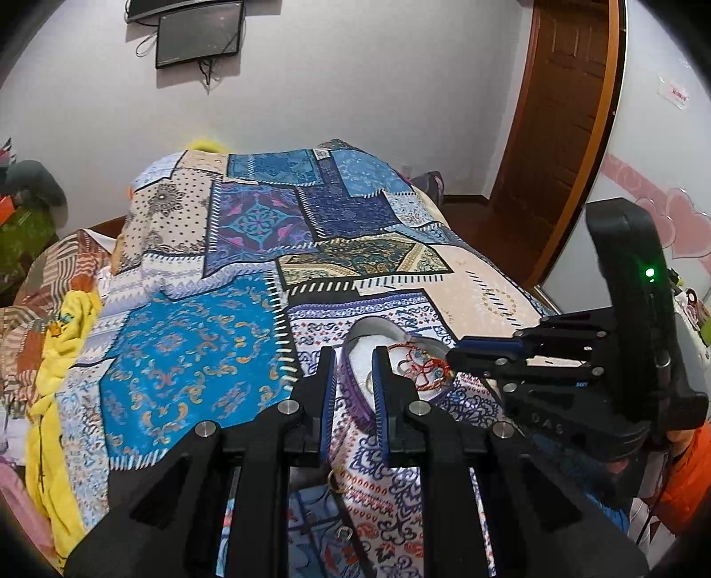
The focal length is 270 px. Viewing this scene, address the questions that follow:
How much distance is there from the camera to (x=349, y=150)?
73.4 centimetres

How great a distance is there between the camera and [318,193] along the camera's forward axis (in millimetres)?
642

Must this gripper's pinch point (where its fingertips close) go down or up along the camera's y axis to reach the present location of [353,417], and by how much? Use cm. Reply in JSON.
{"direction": "down", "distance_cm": 6.8}

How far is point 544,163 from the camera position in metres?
1.41

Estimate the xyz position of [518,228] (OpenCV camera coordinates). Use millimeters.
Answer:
(1220, -439, 1767)

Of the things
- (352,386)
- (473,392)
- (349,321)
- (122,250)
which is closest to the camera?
(352,386)

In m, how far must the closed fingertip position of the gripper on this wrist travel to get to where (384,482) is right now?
0.11

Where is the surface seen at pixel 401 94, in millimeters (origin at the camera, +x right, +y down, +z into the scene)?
(263, -1107, 1282)

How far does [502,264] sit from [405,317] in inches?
59.28

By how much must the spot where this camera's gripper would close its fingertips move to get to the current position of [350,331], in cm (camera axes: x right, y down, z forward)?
(-0.5, 0.3, 9.7)

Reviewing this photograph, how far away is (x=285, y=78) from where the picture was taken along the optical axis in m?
1.01

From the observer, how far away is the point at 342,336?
265mm

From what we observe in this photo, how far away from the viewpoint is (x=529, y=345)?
0.15 metres

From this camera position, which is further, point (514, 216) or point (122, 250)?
point (514, 216)

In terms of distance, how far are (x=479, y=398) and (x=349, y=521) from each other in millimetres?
158

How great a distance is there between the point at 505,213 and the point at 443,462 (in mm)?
2242

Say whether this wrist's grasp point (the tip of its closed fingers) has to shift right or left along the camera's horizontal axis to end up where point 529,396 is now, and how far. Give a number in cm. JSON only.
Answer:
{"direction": "right", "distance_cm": 7.3}

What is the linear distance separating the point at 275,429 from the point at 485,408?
215mm

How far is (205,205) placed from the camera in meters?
0.48

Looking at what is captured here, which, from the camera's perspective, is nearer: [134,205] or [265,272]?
[265,272]

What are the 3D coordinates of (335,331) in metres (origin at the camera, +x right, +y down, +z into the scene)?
(-0.021, 0.045, 0.270)

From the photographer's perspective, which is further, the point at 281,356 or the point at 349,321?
the point at 349,321

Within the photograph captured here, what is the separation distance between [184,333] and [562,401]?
306mm

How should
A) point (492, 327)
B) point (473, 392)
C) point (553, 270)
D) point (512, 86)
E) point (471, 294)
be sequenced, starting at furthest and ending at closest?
point (512, 86)
point (553, 270)
point (471, 294)
point (492, 327)
point (473, 392)

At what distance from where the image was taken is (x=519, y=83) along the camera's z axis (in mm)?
1331

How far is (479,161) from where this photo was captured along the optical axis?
6.050 feet

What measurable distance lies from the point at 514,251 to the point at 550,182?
0.58 m
